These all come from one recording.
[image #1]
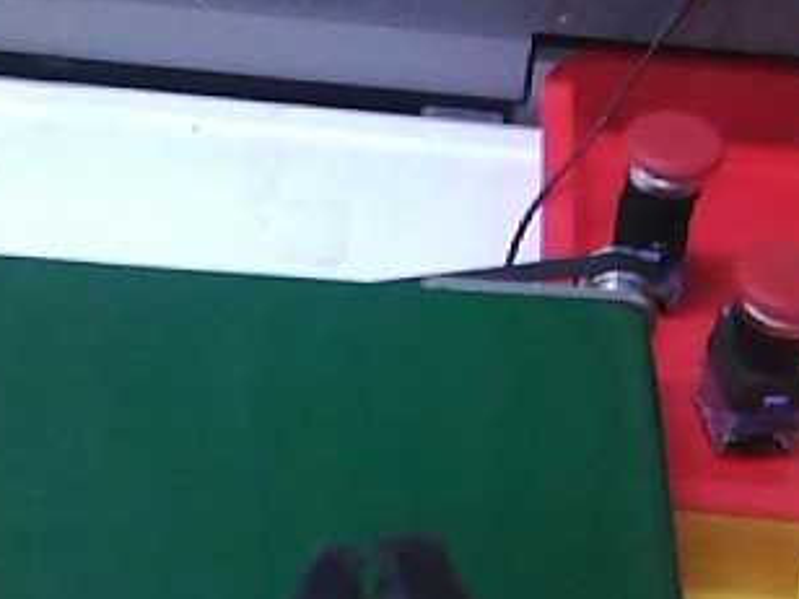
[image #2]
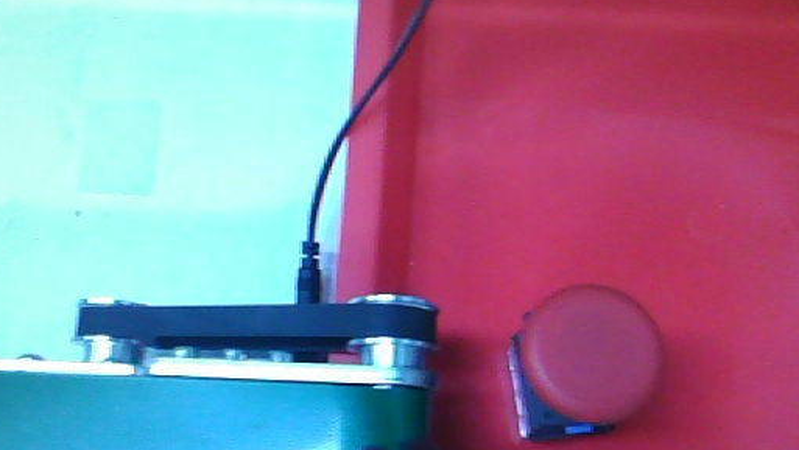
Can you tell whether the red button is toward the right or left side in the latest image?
Right
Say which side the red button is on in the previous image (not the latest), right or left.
Right
